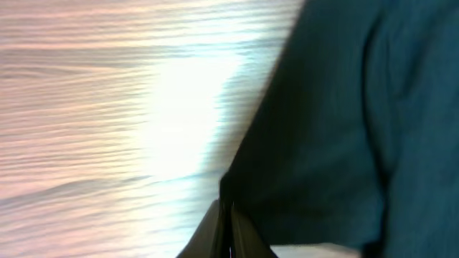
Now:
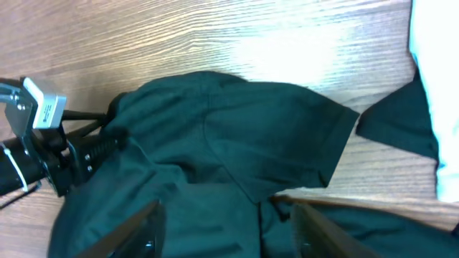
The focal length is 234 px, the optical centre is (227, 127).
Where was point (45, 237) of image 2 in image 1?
out of view
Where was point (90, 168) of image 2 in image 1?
moved
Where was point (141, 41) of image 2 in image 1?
out of view
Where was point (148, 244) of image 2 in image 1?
on the gripper
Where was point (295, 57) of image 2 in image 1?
[179, 105]
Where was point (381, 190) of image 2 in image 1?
out of view
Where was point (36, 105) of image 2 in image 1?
out of view
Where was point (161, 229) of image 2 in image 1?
on the gripper
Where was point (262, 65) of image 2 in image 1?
[128, 116]
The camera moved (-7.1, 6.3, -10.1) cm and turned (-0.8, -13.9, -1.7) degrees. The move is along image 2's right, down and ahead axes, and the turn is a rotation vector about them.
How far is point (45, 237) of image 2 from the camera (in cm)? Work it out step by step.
Same point in image 1: out of view, so can't triangulate
Depth ≈ 45.3 cm
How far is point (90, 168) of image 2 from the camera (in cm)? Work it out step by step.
Same point in image 1: it moved, so can't triangulate
Depth ≈ 29.2 cm
